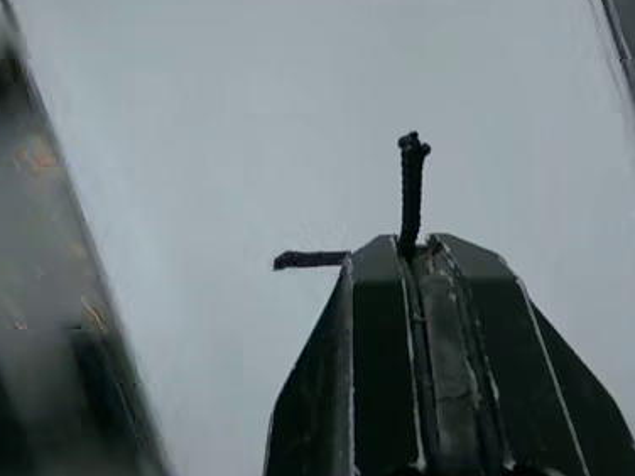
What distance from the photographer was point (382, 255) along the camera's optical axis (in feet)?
0.292

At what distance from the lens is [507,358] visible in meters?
0.068

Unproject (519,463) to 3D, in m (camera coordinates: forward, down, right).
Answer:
(0.059, 0.020, 0.018)

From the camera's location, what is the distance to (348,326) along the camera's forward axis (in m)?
0.073

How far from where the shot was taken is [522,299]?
0.075 metres

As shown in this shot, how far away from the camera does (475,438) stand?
0.062 m

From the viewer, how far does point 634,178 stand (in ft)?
2.434

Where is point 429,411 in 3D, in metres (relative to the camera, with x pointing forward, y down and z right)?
(0.065, 0.017, 0.011)

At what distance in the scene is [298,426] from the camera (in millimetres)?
66

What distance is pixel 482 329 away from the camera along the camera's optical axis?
7.1 cm

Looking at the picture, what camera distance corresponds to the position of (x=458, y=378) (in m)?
0.067
